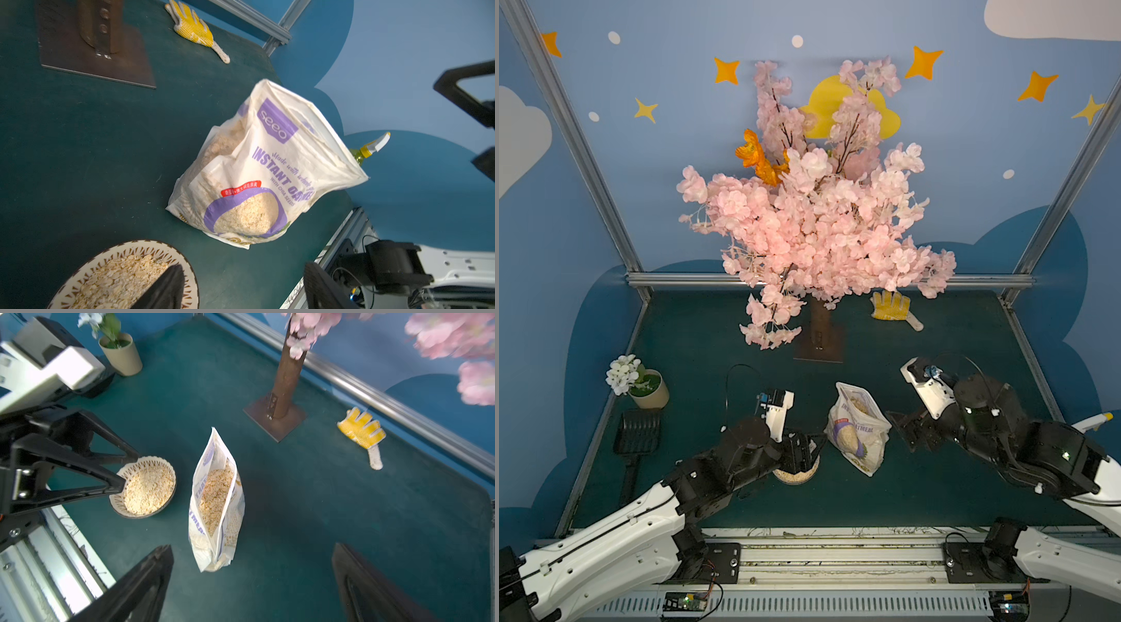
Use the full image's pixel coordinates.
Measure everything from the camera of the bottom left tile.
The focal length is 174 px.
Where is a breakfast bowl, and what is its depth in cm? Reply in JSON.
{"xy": [150, 459], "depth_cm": 36.4}
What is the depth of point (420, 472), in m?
0.497
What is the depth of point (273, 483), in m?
0.429
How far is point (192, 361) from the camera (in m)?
0.621
